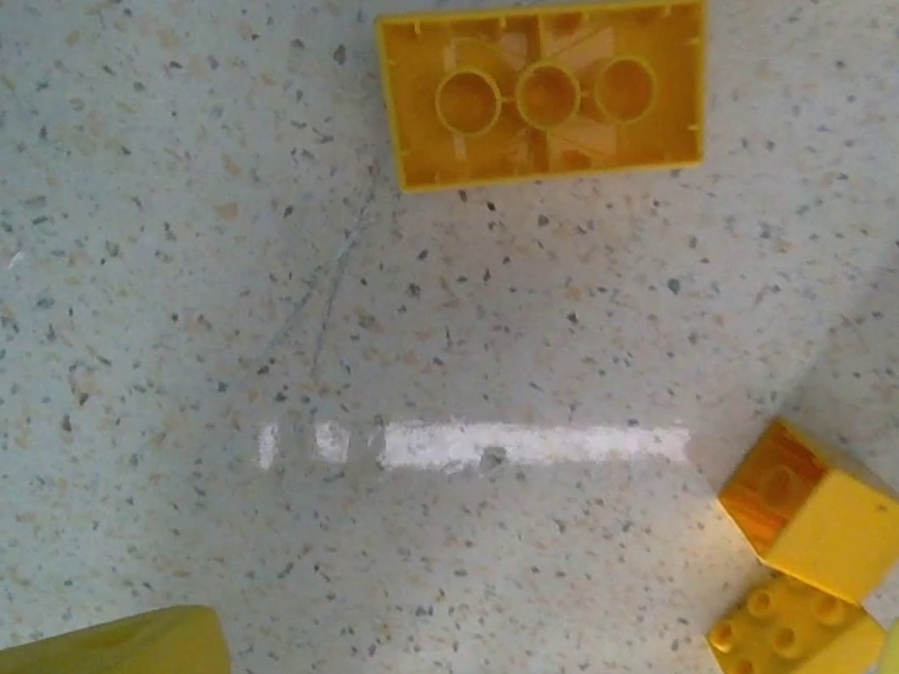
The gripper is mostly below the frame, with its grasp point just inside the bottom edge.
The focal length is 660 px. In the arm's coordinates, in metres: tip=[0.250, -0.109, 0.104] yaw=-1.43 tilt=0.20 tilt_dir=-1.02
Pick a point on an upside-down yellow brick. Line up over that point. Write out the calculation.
Upside-down yellow brick: pixel (542, 116)
Where the gripper would land: (490, 400)
Offset right in the picture ≈ 0.010 m
Offset up in the picture ≈ 0.070 m
Picture right, in the arm's axes = (cos(yaw), sin(yaw)) = (cos(-1.43), sin(-1.43)) = (0.140, -0.990)
Picture up, in the arm's axes = (-sin(yaw), cos(yaw)) = (0.990, 0.140)
Move = offset right × picture right + offset up × picture up = 0.010 × (0.140, -0.990) + 0.070 × (0.990, 0.140) = (0.071, 0.000) m
New position = tip + move = (0.250, -0.109) + (0.071, 0.000) = (0.321, -0.109) m
Length of the move = √(0.071² + 0.000²) = 0.071 m
Lined up before the move (within 0.02 m)? 0.071 ≥ 0.02, so no
